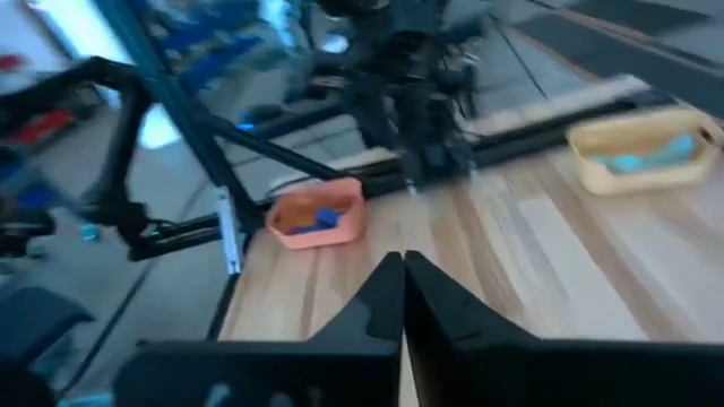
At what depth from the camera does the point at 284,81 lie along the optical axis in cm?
116.0

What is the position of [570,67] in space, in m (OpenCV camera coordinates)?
(1.563, -1.068, 2.834)

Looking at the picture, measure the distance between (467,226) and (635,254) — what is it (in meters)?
0.20

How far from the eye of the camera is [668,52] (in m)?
2.58

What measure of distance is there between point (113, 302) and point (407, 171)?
2.05 meters

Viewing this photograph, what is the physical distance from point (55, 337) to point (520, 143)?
1428 millimetres

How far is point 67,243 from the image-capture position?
275.1 centimetres

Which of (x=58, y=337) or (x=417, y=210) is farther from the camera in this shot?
(x=58, y=337)

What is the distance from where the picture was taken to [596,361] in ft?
0.12

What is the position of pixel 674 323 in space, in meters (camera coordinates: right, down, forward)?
(0.289, 0.111, 0.345)

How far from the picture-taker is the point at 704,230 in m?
0.41

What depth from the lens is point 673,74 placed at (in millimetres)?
2343

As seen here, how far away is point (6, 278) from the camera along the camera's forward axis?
8.321ft

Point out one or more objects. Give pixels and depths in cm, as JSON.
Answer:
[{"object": "blue blocks", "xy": [322, 217], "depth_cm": 60.4}]

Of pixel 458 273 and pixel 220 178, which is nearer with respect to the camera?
pixel 458 273

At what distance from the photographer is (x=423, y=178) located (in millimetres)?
633

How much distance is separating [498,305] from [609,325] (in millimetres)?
106

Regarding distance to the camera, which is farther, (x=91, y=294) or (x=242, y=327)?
(x=91, y=294)
